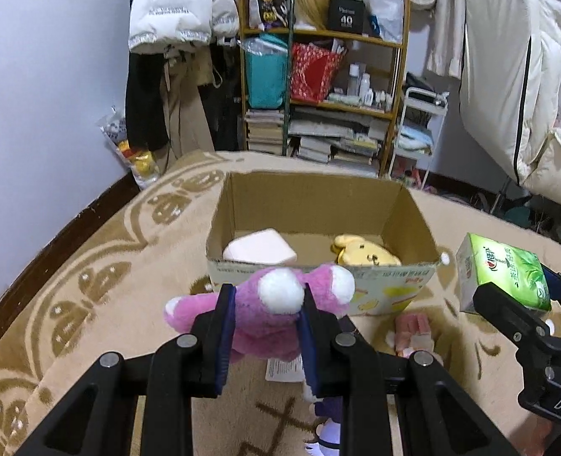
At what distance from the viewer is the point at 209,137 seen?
112.3cm

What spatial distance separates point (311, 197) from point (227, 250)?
0.446 ft

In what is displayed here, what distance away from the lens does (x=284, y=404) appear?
0.229 m

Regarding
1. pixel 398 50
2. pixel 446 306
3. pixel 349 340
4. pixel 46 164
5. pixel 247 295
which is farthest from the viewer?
pixel 398 50

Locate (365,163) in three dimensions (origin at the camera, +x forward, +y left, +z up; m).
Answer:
(1.182, -0.415, 0.308)

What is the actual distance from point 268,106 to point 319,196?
2.810 feet

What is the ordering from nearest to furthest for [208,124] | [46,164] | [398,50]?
[46,164] → [398,50] → [208,124]

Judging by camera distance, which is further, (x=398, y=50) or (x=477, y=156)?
(x=477, y=156)

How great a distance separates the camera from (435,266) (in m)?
0.233

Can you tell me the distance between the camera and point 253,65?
90.5 cm

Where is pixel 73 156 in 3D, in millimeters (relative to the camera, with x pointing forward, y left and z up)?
(838, 902, 312)

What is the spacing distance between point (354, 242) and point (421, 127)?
104.9 cm

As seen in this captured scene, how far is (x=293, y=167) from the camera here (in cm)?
58.5

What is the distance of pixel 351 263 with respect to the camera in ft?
1.052

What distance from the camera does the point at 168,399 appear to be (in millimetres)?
49

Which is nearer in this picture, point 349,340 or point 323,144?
point 349,340

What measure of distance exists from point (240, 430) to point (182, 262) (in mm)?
240

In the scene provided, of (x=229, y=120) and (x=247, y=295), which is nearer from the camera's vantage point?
(x=247, y=295)

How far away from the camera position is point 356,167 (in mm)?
1196

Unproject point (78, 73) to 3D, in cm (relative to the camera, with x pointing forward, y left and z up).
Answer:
(69.8, 84.5, 65.7)

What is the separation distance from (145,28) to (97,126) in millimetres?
570

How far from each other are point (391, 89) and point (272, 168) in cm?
89.8

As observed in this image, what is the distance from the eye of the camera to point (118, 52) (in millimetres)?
836
